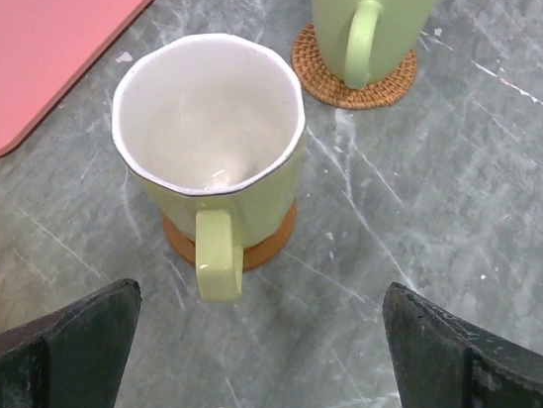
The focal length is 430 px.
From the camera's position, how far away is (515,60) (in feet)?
1.09

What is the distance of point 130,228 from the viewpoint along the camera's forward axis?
289mm

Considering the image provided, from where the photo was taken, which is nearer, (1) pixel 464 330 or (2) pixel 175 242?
(1) pixel 464 330

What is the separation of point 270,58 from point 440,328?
142 millimetres

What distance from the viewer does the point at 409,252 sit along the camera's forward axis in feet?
0.91

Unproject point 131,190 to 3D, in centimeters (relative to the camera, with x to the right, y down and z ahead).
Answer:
(-9.8, -0.9, 30.0)

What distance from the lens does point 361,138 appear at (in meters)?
0.31

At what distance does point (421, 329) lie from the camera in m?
0.09

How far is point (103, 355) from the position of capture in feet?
0.30

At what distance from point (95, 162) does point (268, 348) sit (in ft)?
0.58

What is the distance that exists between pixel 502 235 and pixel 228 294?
0.665ft

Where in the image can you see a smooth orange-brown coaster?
[263, 251]

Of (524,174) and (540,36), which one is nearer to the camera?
(524,174)

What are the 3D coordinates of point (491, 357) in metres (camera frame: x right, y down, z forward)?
(0.037, 0.025, 0.069)

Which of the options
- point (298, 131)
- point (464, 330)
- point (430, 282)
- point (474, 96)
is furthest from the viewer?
point (474, 96)

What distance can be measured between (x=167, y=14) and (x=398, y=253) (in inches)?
10.51

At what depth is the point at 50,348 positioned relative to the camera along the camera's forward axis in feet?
0.26

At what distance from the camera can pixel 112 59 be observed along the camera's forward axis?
344 mm

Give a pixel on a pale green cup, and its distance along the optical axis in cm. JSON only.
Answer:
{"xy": [209, 127], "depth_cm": 22.9}
